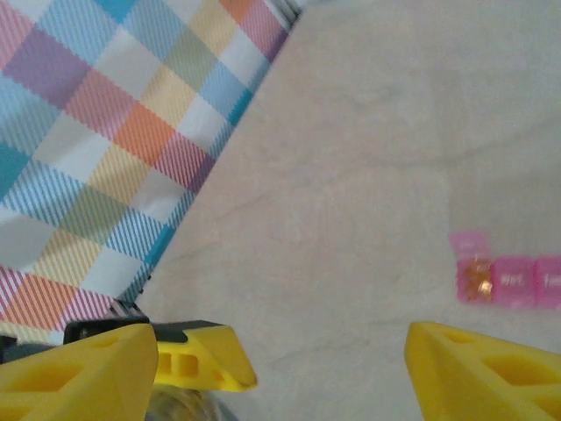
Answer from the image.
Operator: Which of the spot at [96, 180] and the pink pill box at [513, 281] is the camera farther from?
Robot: the spot at [96, 180]
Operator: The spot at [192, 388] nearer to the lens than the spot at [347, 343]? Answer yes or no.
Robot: yes
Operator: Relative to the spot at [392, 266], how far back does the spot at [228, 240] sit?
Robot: approximately 7.2 in
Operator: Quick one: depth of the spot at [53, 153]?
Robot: approximately 21.8 in
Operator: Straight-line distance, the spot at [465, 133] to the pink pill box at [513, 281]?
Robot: approximately 7.1 in
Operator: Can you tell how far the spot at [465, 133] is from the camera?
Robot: approximately 15.0 in
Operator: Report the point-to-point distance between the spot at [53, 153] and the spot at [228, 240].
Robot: approximately 12.5 in
